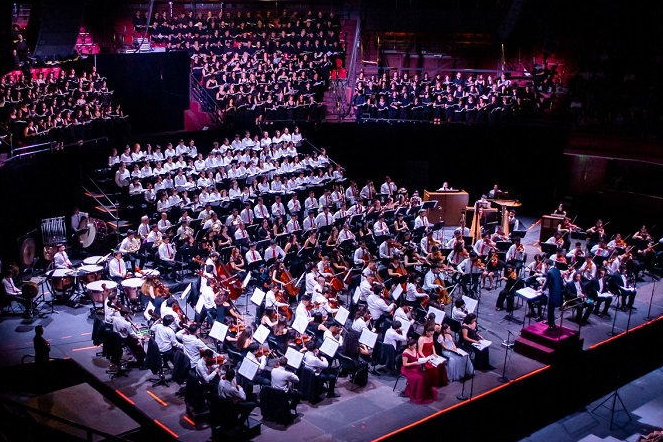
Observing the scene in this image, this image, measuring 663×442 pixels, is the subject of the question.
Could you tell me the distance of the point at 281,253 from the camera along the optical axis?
16811mm

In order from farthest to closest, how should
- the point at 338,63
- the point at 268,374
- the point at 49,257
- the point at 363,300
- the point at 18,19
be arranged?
the point at 338,63 → the point at 18,19 → the point at 49,257 → the point at 363,300 → the point at 268,374

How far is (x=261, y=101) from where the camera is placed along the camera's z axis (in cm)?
2625

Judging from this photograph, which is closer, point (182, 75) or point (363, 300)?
point (363, 300)

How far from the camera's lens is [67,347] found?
44.6ft

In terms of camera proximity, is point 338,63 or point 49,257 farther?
point 338,63

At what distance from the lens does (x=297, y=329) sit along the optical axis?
1267 centimetres

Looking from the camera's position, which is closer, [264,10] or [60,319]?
[60,319]

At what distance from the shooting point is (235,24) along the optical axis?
1142 inches

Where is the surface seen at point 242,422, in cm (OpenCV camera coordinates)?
(-126, 288, 1084)

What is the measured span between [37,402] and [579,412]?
9.93m

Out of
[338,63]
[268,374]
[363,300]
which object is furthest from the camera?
[338,63]

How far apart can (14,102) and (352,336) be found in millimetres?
11900

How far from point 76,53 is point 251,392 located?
13.6 meters

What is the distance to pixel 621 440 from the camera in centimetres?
1389

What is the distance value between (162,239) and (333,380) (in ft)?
19.4

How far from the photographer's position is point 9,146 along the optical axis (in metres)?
18.1

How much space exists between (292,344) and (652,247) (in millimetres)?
10851

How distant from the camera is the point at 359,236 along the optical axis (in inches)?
733

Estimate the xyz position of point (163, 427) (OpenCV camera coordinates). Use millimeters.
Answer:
(-2426, 2995, 10875)

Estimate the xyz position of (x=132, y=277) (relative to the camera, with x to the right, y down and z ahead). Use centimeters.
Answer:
(-401, 113, 1528)

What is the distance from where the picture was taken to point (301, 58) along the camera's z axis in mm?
28734

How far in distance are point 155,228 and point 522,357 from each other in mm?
8230
